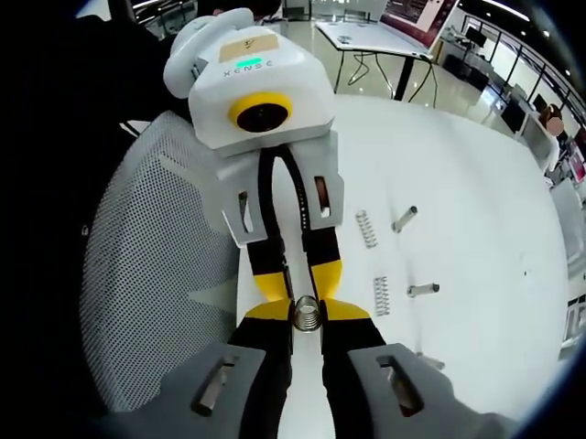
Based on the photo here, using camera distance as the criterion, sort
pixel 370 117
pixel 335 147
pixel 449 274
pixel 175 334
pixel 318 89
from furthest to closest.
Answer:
pixel 370 117 → pixel 449 274 → pixel 175 334 → pixel 335 147 → pixel 318 89

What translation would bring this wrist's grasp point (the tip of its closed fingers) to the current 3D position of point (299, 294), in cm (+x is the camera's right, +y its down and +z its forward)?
(-0.5, 3.4, 10.1)

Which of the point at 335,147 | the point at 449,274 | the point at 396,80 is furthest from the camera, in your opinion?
the point at 396,80

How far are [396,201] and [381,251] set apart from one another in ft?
0.29

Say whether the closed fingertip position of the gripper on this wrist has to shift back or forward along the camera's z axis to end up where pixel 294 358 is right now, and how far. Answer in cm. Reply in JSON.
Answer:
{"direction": "forward", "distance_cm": 6.4}

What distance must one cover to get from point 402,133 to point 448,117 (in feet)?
0.80

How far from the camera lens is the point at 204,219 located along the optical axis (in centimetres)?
23.4

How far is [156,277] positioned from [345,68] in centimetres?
109.6

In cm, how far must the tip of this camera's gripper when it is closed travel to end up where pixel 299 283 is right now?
11.0

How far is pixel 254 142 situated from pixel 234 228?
5.6cm

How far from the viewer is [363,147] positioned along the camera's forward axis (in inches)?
12.82

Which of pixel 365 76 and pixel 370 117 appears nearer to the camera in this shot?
pixel 370 117

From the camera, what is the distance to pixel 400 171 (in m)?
0.30

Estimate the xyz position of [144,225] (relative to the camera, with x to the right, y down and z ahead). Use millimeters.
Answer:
(-163, 9, 154)

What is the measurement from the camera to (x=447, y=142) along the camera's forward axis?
339 mm

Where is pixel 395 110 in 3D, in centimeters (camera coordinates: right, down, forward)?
(23.2, -26.2, 38.3)

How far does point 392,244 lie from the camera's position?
24.7 cm

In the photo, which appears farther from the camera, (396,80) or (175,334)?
(396,80)

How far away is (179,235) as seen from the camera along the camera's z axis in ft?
0.64

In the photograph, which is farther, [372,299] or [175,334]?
[372,299]

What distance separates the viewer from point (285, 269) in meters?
0.13

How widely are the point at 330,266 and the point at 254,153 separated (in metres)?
0.09

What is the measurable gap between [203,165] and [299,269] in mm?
189

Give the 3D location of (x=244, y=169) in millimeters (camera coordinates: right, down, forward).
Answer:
(-36, -30, 117)

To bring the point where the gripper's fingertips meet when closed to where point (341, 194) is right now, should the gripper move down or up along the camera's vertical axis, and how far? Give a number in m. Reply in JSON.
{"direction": "up", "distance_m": 0.076}

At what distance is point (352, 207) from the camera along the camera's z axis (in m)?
0.28

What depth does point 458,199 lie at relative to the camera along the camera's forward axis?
27.3cm
